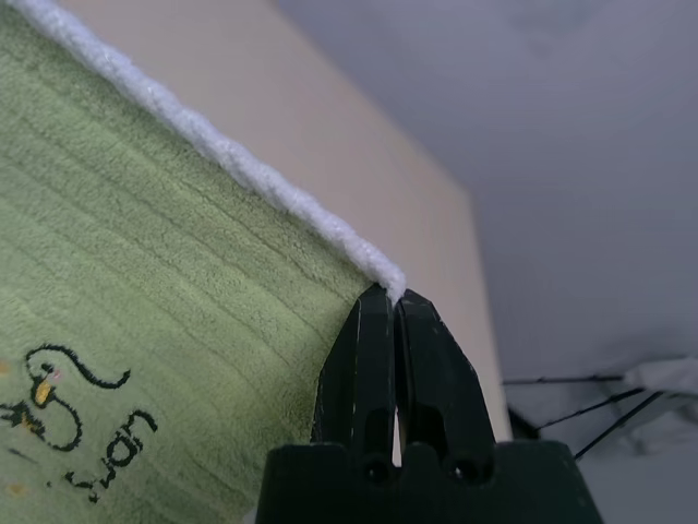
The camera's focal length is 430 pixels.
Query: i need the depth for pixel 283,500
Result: 0.061 m from the camera.
